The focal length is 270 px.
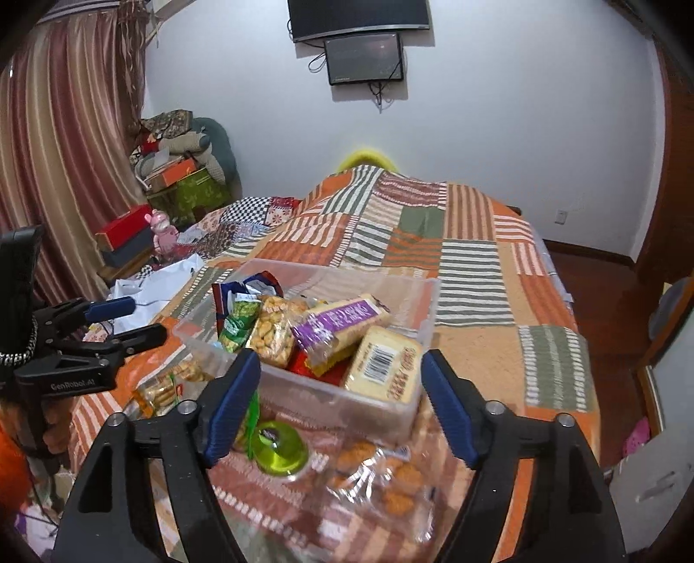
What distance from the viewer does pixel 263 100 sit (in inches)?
51.08

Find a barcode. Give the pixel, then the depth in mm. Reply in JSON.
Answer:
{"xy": [384, 368], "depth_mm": 211}

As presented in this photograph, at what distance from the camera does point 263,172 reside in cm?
162.5

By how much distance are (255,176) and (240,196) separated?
21.6cm

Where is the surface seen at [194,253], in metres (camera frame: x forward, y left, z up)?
(0.837, 0.505, 0.119)

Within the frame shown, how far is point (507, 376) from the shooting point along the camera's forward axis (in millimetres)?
224

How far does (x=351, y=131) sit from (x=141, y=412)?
5.049 ft

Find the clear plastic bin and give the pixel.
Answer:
(347,403)

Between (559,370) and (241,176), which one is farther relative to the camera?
(241,176)

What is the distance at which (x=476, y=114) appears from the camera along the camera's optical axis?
1.06 m

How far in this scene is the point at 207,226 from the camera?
1110 millimetres

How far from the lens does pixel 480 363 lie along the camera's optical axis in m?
0.25

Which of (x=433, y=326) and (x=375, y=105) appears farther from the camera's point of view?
(x=375, y=105)

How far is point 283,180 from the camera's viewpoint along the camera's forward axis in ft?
5.35

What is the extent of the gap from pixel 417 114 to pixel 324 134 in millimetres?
543

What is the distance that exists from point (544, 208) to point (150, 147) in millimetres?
2680

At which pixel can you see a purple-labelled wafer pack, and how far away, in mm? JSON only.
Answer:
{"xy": [343, 323], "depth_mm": 230}

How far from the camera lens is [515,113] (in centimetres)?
96.6

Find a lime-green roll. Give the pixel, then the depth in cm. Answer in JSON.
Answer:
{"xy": [280, 448], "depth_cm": 18.2}

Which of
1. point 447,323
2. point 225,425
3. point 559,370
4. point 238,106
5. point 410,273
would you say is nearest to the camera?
point 225,425

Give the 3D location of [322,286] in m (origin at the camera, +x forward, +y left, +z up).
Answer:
(0.331, 0.021, 0.002)
